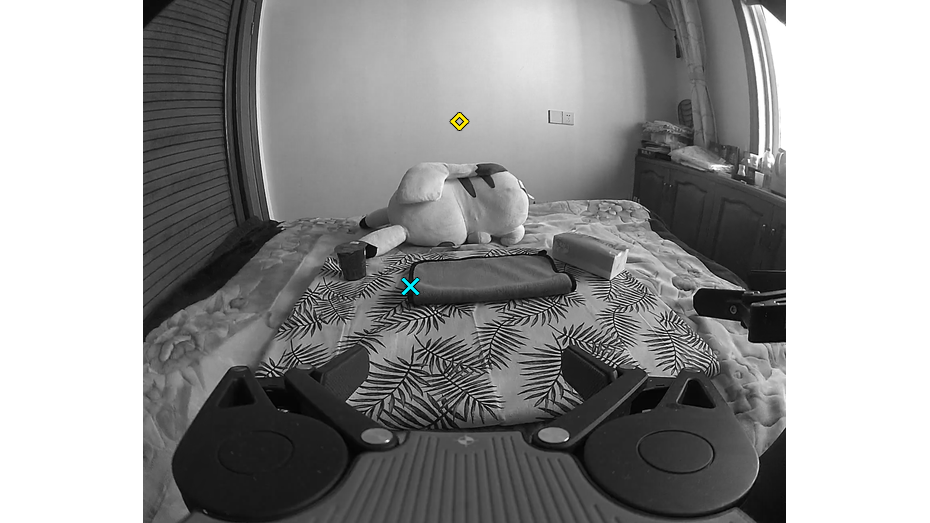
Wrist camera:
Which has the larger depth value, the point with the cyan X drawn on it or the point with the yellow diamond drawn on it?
the point with the yellow diamond drawn on it
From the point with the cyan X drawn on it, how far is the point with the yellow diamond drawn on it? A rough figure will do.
1421 millimeters
